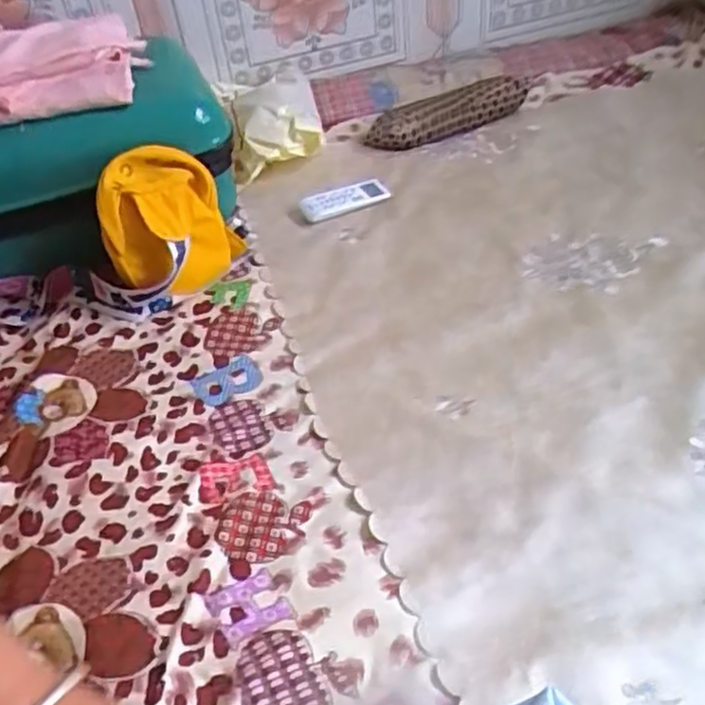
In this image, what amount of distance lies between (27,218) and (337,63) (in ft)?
2.19

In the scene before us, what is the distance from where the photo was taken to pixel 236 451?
76.9 cm

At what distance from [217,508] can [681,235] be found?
2.259ft

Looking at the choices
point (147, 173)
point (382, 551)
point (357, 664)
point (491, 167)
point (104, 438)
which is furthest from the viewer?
point (491, 167)

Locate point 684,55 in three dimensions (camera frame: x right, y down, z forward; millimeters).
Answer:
(603, -539, 1350)

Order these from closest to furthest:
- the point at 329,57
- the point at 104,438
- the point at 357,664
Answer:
the point at 357,664
the point at 104,438
the point at 329,57

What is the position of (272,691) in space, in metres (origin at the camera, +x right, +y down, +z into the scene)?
(-0.061, 0.258, 0.567)

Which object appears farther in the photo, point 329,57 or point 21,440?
point 329,57

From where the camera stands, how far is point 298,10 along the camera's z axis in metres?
1.25

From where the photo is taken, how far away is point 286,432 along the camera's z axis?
78.2 cm

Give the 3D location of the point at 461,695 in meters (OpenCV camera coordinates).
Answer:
(0.083, 0.258, 0.561)

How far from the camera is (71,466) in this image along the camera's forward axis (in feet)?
2.48

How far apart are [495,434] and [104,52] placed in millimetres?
639

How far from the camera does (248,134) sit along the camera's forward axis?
3.606 feet

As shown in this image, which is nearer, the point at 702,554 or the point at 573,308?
the point at 702,554

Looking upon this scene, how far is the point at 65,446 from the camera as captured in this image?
2.572 feet

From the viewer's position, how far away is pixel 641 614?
1.960ft

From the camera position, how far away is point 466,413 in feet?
2.57

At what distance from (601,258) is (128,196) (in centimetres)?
59.7

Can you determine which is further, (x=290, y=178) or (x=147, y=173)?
(x=290, y=178)

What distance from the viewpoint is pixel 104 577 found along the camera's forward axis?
657 mm

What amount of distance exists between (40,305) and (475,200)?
2.004ft

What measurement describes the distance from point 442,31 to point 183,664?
117.3 cm
